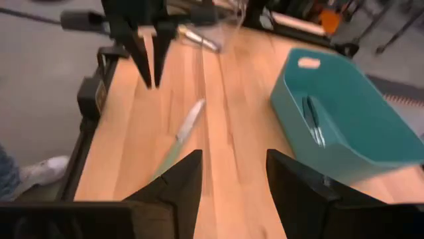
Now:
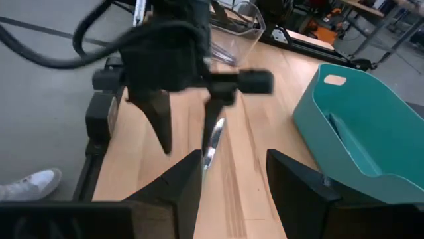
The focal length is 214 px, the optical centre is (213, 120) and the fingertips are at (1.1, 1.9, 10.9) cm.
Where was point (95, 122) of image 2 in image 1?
[86, 102]
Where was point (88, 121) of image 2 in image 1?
[80, 102]
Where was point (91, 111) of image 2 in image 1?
[81, 93]
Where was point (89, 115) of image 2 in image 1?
[80, 97]
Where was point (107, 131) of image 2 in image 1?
[96, 109]
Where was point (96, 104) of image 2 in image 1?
[85, 87]
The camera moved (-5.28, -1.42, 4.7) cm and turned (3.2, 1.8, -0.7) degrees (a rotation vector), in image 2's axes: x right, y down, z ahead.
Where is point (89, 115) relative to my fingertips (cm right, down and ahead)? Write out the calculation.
In image 1: (80, 97)
Lens distortion: small
Without the rotation = (80, 97) rotated by (-3.2, -1.8, 0.7) degrees = (71, 107)
Disparity in x = 71 - 89 = -18 px
Pixels from centre = 71 - 213 = -142 px
Depth = (focal length × move right - pixels from centre × move ahead) / disparity = (214 × (-5.28) - (-142) × 4.7) / (-18) = (-1129.92 - (-667.4)) / (-18) = -462.52 / (-18) = 25.7 cm
Right of the camera = (x - centre x) × depth / focal length = (89 - 213) × 25.7 / 214 = -14.9 cm
Down from the camera = (y - centre y) × depth / focal length = (115 - 120) × 25.7 / 214 = -0.6 cm
From the fingertips = (right, down, depth) - fingertips = (-14.9, -0.6, 25.7) - (1.1, 1.9, 10.9) = (-16.0, -2.5, 14.8) cm
Between the fingers? no
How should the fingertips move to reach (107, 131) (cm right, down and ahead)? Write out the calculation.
In image 1: (96, 109)
Lens distortion: small
Without the rotation = (96, 109) rotated by (-3.2, -1.8, 0.7) degrees = (87, 119)
Disparity in x = 87 - 107 = -20 px
Pixels from centre = 87 - 213 = -126 px
Depth = (focal length × move right - pixels from centre × move ahead) / disparity = (214 × (-5.28) - (-126) × 4.7) / (-20) = (-1129.92 - (-592.2)) / (-20) = -537.72 / (-20) = 26.9 cm
Right of the camera = (x - centre x) × depth / focal length = (107 - 213) × 26.9 / 214 = -13.3 cm
Down from the camera = (y - centre y) × depth / focal length = (131 - 120) × 26.9 / 214 = 1.4 cm
From the fingertips = (right, down, depth) - fingertips = (-13.3, 1.4, 26.9) - (1.1, 1.9, 10.9) = (-14.4, -0.5, 16.0) cm
Between the fingers? no
